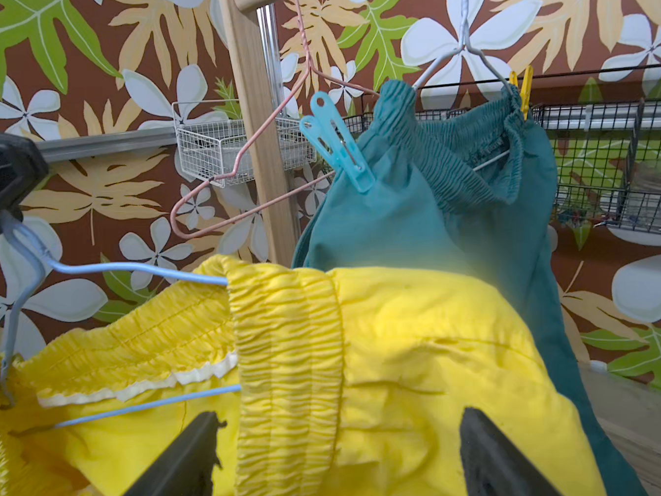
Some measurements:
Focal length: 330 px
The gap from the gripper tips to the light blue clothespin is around 5 in.
